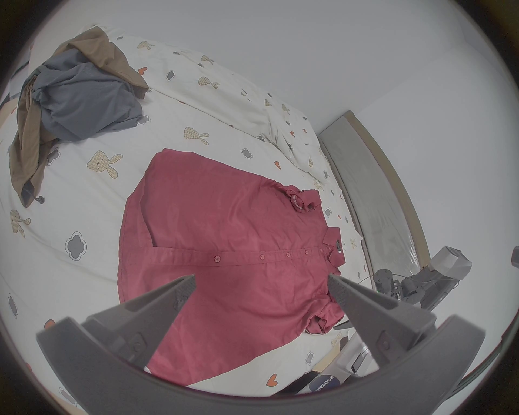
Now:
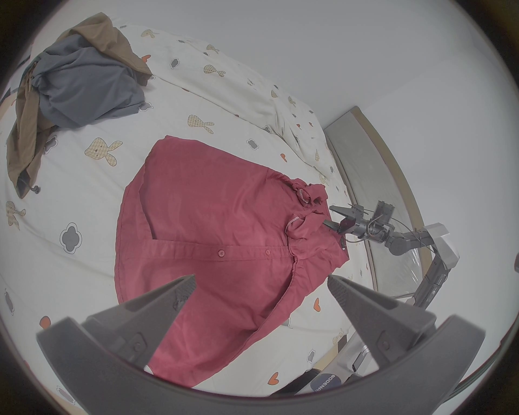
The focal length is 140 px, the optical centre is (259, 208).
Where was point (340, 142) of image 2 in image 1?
[335, 147]
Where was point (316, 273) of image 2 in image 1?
[312, 276]
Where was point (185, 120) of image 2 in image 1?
[181, 132]
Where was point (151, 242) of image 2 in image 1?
[152, 249]
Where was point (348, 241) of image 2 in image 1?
[344, 245]
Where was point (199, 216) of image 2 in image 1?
[196, 225]
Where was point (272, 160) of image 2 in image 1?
[266, 168]
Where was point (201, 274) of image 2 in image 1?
[198, 278]
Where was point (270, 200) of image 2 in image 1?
[264, 207]
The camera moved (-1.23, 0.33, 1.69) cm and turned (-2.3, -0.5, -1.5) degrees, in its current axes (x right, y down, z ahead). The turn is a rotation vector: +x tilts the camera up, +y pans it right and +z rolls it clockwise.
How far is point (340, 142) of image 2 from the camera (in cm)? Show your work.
Match in image 1: (335, 147)
Lens distortion: too large to triangulate
Depth by eye ≈ 105.6 cm
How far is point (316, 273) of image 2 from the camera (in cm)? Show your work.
Match in image 1: (312, 276)
Lens distortion: too large to triangulate
Depth by eye ≈ 37.5 cm
